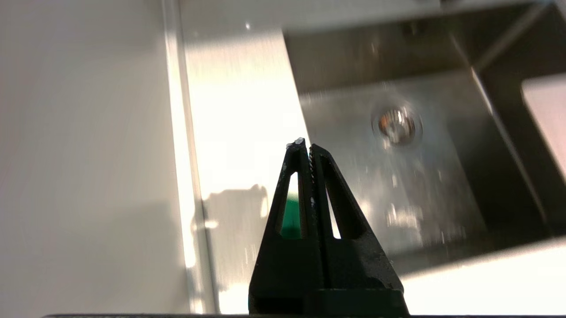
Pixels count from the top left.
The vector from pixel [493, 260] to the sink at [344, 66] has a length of 42 cm.
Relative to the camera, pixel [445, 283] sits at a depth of 34 cm.
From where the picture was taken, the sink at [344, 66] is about 59 cm away.
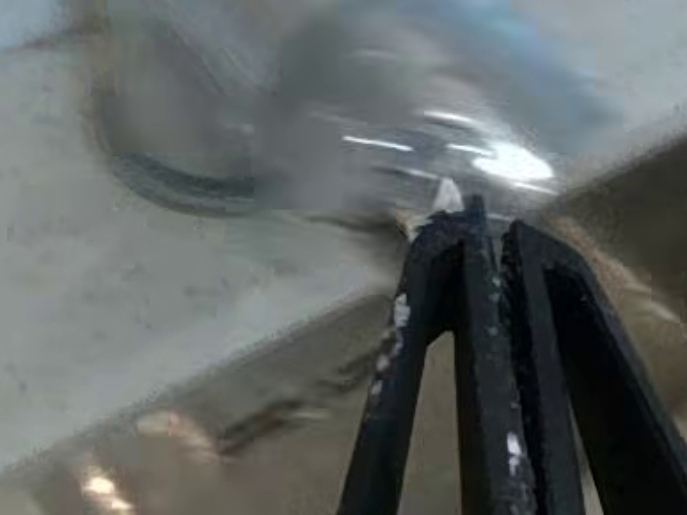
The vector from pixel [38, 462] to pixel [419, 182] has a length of 11 cm.
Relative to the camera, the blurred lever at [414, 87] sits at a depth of 18 cm.
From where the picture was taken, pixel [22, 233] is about 25 cm away.
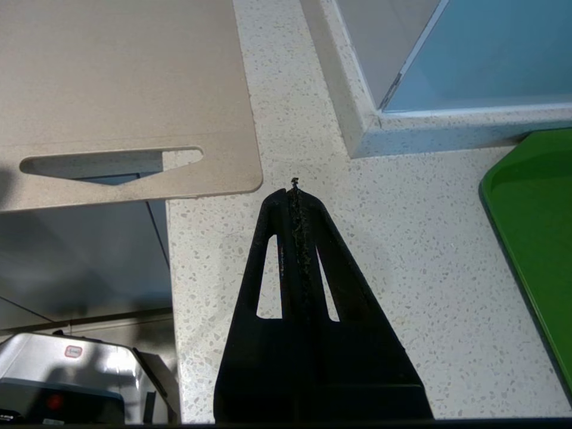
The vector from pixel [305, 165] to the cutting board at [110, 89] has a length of 19 cm.
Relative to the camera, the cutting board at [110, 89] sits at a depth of 34 cm.
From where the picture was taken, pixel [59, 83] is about 33 cm away.
